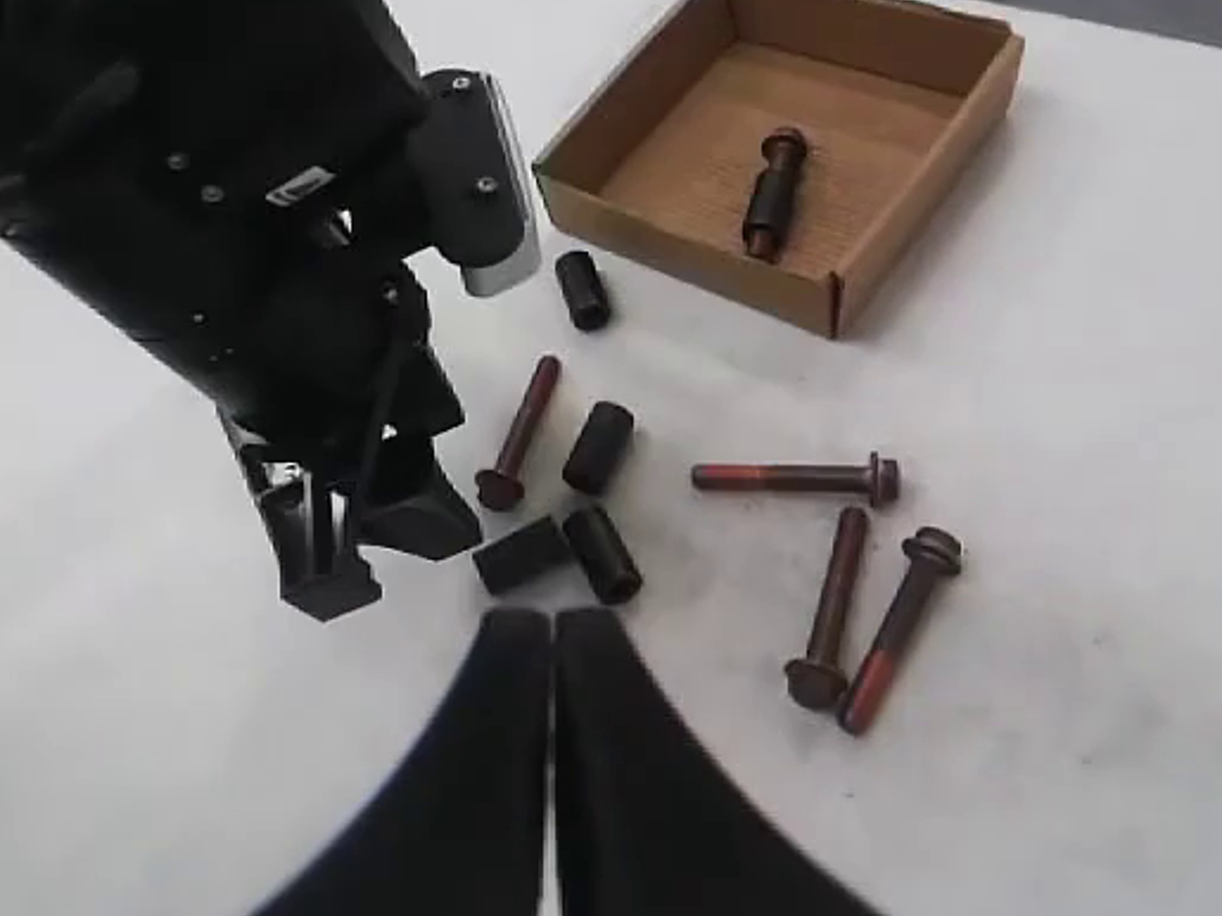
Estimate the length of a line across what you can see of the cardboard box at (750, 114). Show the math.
Real size ≈ 15.6 cm
Endpoints: (624, 63), (948, 194)
Apparent size = sqrt((948 - 624)^2 + (194 - 63)^2) = 349 px
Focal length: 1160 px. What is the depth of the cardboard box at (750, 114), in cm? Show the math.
Depth = focal length * real size / apparent size = 1160 * 15.6 / 349 = 51.9 cm
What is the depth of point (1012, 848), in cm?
34.1
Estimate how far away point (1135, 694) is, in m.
0.359
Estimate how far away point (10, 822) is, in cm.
41.8
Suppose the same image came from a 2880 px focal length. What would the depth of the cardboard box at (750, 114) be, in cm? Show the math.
Depth = focal length * real size / apparent size = 2880 * 15.6 / 349 = 128.7 cm
